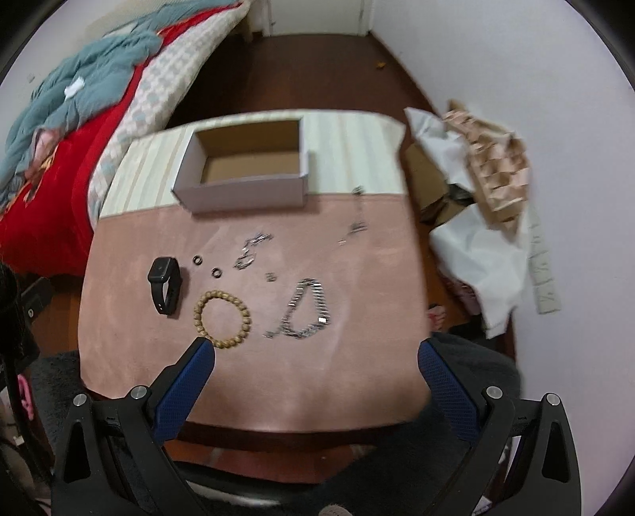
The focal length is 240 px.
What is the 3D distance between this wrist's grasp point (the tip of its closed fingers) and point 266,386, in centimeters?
19.2

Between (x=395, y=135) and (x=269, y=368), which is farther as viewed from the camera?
(x=395, y=135)

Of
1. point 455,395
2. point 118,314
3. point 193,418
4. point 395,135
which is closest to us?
point 455,395

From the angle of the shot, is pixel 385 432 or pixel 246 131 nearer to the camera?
pixel 385 432

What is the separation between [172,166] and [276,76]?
4.135 ft

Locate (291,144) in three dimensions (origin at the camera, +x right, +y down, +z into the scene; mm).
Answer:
(-39, -207, 364)

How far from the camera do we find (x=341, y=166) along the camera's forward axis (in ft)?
1.221

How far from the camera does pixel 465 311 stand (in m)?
0.747

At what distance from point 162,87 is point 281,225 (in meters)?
0.631

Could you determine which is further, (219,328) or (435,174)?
(435,174)

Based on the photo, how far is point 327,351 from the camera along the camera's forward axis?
290 mm

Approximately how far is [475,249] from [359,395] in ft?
1.996

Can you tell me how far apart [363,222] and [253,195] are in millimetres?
158

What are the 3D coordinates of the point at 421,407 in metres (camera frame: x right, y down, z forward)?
(0.142, 0.185, 0.269)

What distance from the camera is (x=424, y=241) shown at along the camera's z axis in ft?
2.698

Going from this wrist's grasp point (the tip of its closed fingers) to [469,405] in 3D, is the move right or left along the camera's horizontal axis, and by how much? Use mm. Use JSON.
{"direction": "right", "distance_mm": 49}

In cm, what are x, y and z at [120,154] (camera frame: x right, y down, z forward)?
(-44.1, -25.9, 37.4)

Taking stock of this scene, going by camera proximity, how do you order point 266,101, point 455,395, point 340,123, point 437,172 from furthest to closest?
point 266,101 → point 437,172 → point 340,123 → point 455,395

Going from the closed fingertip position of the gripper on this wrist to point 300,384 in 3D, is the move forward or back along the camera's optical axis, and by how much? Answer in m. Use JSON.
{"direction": "forward", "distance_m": 0.148}

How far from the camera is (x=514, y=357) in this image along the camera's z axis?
0.619m

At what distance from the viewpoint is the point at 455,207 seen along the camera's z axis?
26.13 inches

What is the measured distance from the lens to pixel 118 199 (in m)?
0.352

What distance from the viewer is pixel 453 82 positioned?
74.8 centimetres

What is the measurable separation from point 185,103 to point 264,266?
4.737 ft

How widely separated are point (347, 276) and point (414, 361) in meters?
0.146

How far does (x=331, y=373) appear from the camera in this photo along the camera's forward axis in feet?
0.926

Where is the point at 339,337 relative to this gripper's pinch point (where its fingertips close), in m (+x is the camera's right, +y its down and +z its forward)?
(0.029, 0.048, 0.166)
